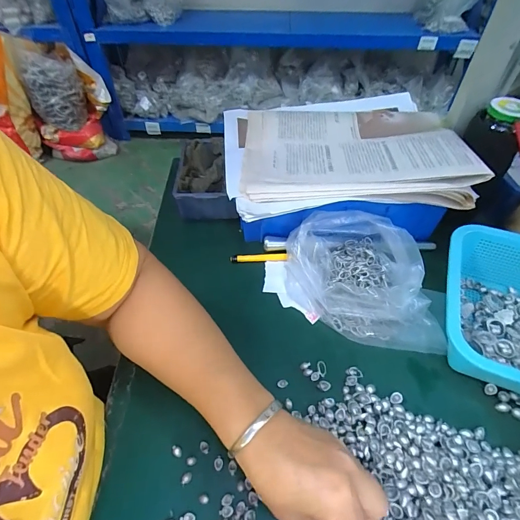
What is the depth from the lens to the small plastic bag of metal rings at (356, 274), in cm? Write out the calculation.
Edge pixels: (289, 236), (445, 353)
Physical span parallel to the image plane: about 23.3 cm
Span in pixels = sqrt((445 - 289)^2 + (353 - 236)^2) = 195 px
Focal length: about 330 px
Distance from the camera = focal length * physical span / span in pixels = 330 * 23.3 / 195 = 39.4 cm
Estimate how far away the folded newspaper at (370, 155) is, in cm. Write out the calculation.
Edge pixels: (241, 173), (493, 173)
Physical span parallel to the image plane: about 34.3 cm
Span in pixels = 493 - 241 = 252 px
Distance from the camera = focal length * physical span / span in pixels = 330 * 34.3 / 252 = 44.9 cm
